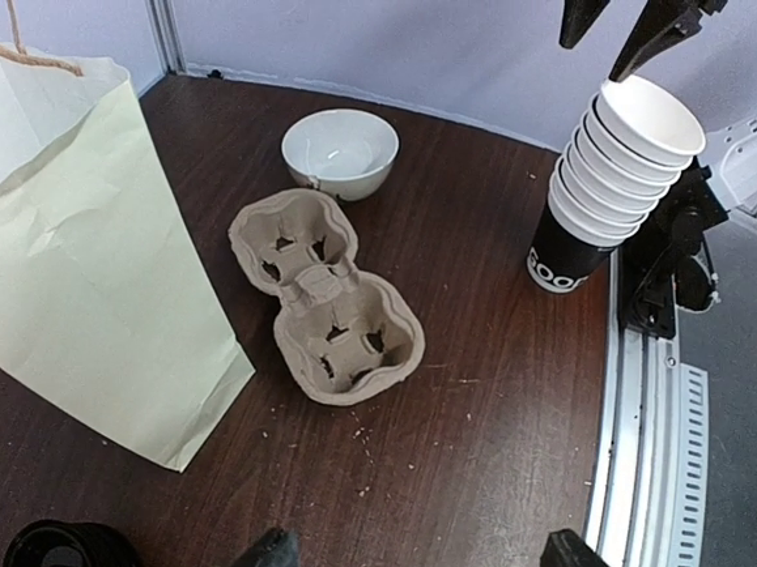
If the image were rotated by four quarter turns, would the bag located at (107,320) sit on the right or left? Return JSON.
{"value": "left"}
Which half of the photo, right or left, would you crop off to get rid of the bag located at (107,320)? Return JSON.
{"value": "left"}
